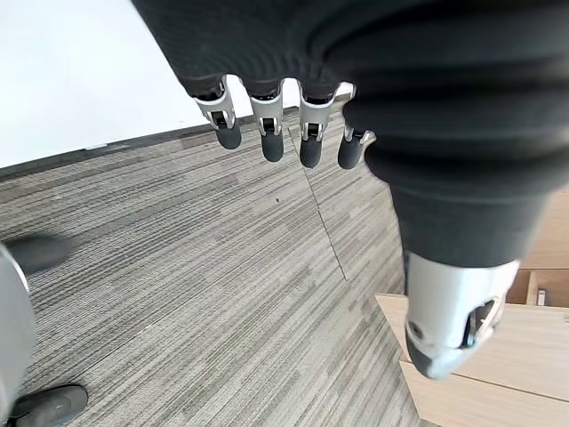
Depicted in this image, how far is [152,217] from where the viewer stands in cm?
60.6

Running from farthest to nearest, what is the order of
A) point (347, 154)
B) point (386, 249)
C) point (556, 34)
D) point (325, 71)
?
1. point (386, 249)
2. point (347, 154)
3. point (325, 71)
4. point (556, 34)

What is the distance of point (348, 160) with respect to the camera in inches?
6.52

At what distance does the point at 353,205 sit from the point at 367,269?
0.919 feet

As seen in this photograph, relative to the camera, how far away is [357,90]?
0.062 metres

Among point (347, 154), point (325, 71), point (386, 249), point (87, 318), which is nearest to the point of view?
point (325, 71)

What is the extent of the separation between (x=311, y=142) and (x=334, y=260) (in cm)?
88.8

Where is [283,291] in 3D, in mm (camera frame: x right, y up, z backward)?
(-22, -187, -830)

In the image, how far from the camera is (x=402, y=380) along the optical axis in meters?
1.255

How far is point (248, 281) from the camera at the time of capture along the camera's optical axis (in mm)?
751

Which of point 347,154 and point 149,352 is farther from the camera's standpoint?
point 149,352

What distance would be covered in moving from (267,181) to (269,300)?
35.3 centimetres

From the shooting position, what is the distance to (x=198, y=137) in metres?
0.705

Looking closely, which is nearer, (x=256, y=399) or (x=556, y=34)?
(x=556, y=34)

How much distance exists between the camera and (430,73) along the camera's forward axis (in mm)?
50

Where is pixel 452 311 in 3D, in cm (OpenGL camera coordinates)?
(4.1, -2.1, -7.1)

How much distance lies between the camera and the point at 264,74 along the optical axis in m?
0.078

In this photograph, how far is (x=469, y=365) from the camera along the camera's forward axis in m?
1.010

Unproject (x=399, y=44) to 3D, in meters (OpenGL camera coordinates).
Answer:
(0.019, 0.032, -0.049)

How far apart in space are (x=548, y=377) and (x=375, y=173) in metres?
1.195

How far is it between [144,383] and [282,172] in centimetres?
65.3

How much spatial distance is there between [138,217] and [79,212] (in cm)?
9.8

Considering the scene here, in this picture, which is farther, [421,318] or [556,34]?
[421,318]
